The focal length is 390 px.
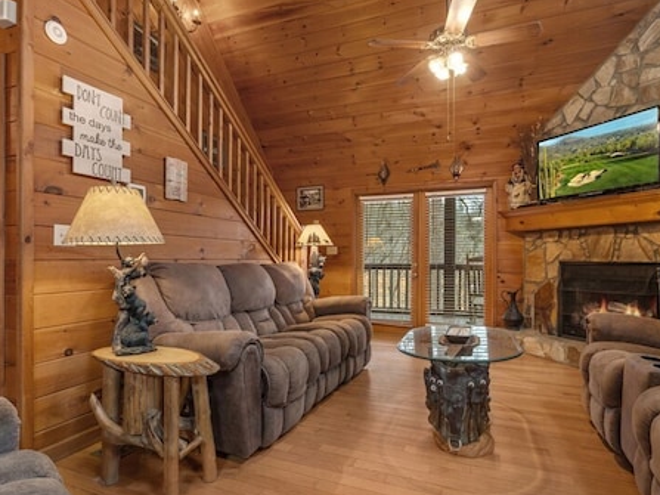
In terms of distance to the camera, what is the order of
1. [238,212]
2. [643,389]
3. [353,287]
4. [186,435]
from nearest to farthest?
[643,389]
[186,435]
[238,212]
[353,287]

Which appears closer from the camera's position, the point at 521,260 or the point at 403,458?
the point at 403,458

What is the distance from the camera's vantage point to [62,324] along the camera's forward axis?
2194 millimetres

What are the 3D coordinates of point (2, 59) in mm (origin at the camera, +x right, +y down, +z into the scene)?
(-1670, -959, 2074)

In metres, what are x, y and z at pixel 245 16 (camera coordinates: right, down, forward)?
(-0.87, -2.42, 4.17)

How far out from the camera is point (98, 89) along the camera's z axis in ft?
7.92

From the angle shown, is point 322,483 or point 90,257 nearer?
point 322,483

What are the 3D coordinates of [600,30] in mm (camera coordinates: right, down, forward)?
(2476, -1982, 3516)

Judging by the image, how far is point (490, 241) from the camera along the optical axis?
15.4ft

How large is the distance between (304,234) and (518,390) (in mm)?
2693

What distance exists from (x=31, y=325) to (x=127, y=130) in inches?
51.3

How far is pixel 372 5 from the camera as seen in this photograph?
3739 millimetres

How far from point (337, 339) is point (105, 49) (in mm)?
2449

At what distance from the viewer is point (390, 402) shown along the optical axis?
9.35 feet

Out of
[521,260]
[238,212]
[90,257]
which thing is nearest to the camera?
[90,257]

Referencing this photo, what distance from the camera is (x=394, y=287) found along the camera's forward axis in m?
5.41

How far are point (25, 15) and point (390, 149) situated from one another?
380 centimetres

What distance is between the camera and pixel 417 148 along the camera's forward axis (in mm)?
4925

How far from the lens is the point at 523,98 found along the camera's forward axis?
414 centimetres

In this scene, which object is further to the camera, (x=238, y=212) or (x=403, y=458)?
(x=238, y=212)

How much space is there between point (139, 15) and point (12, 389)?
11.6 ft

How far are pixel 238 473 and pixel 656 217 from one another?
3616mm

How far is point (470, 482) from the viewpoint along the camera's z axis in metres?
1.84
